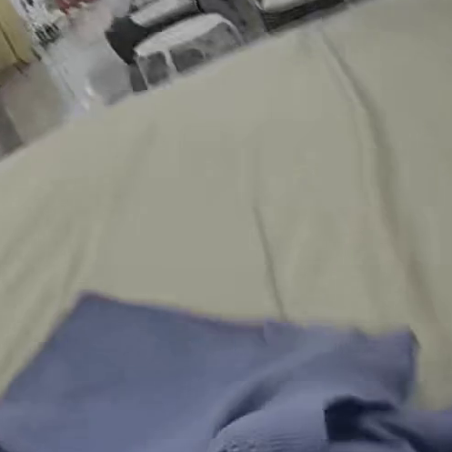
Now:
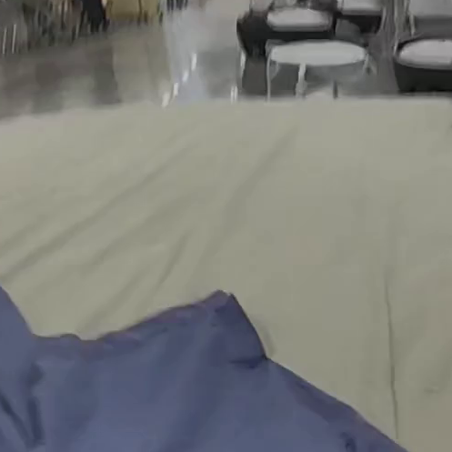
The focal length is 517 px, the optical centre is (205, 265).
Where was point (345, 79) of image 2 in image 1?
[214, 47]
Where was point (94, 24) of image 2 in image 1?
out of view
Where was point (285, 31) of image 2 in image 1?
[153, 25]
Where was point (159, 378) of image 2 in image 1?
[81, 355]
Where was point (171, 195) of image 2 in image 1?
[65, 208]
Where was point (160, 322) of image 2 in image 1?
[73, 312]
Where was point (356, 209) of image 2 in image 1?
[223, 153]
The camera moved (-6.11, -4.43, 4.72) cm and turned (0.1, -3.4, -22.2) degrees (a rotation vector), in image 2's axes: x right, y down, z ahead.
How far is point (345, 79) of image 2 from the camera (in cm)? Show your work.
Match in image 1: (214, 47)
Lens distortion: too large to triangulate
Estimated depth ≈ 142.5 cm
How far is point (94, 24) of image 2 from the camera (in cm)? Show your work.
Match in image 1: out of view, so can't triangulate
Estimated depth ≈ 670.6 cm
